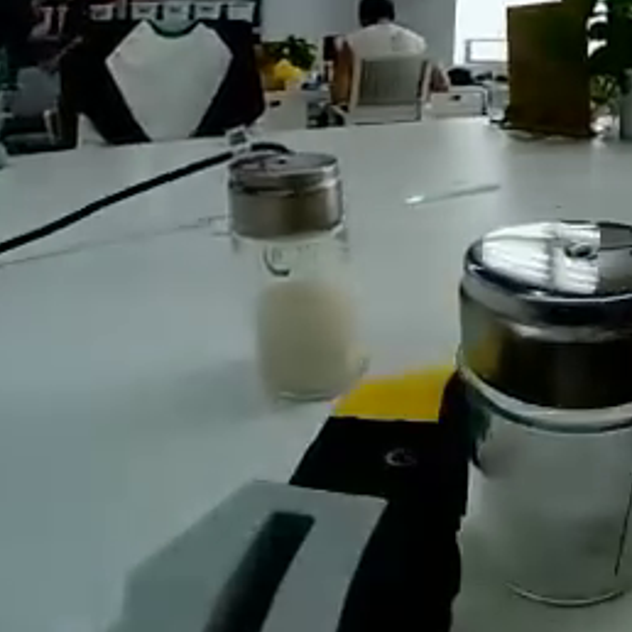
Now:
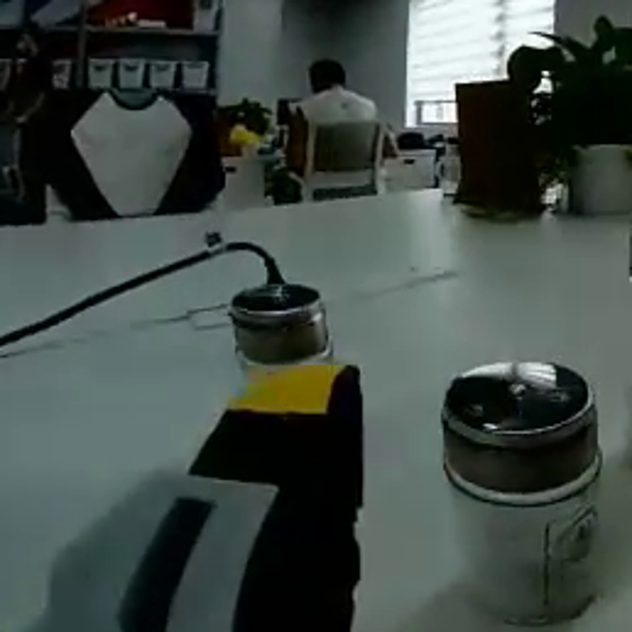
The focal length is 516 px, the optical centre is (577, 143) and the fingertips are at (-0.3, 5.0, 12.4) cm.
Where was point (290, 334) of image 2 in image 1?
[293, 200]
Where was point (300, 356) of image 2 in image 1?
[304, 228]
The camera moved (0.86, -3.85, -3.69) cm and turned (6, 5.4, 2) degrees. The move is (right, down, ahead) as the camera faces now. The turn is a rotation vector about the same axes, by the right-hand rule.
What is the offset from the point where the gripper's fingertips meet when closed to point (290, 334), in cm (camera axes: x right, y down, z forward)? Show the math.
Same point in image 1: (293, 200)
Lens distortion: too large to triangulate
Depth ~ 17.4 cm
Right of the camera ~ -11.6 cm
Down from the camera ~ 7.7 cm
Offset = (right, down, depth) - fingertips = (-11.6, 7.7, 17.4) - (-0.3, 5.0, 12.4) = (-11.3, 2.7, 5.0) cm
Would closing now pinch that exact spot? no
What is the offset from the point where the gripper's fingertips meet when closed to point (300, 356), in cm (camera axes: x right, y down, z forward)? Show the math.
Same point in image 1: (304, 228)
Lens distortion: too large to triangulate
Depth ~ 17.6 cm
Right of the camera ~ -11.4 cm
Down from the camera ~ 8.7 cm
Offset = (right, down, depth) - fingertips = (-11.4, 8.7, 17.6) - (-0.3, 5.0, 12.4) = (-11.1, 3.7, 5.2) cm
Would closing now pinch that exact spot? no
